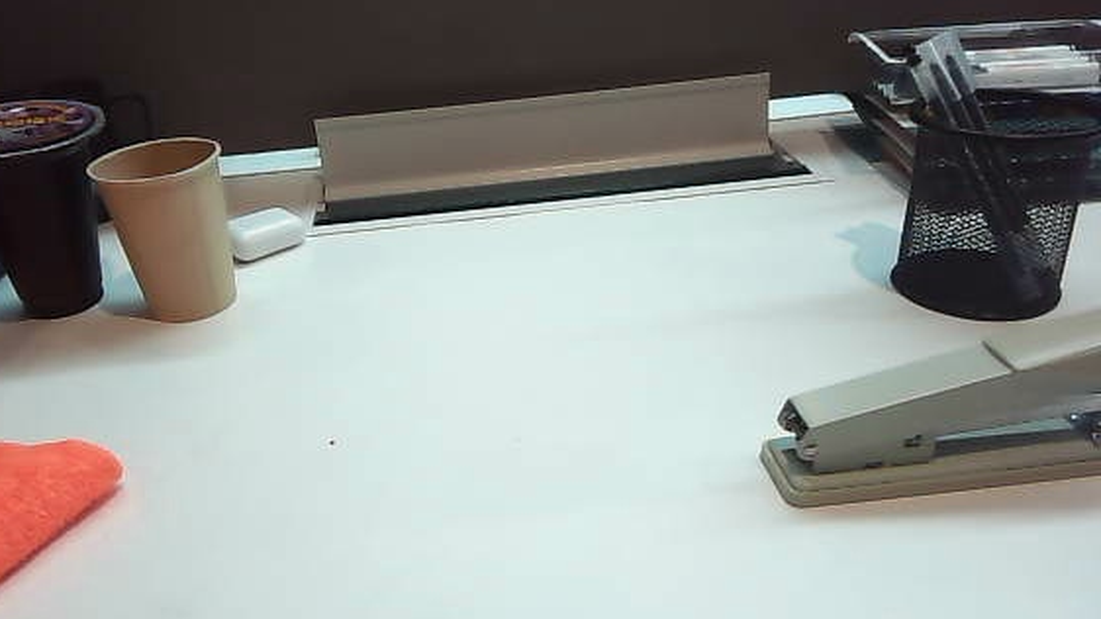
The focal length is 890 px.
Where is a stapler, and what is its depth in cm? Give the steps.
Position in the image: (998, 412)
Edges: (928, 357), (943, 491)
Size in the image = √((943 - 928)² + (491 - 357)²) = 135 px
Real size ≈ 5.3 cm
Distance = focal length × real size / size in the image = 890 × 5.3 / 135 = 34.9 cm
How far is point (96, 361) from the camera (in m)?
0.504
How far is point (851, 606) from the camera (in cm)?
30.5
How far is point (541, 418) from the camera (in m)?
0.418
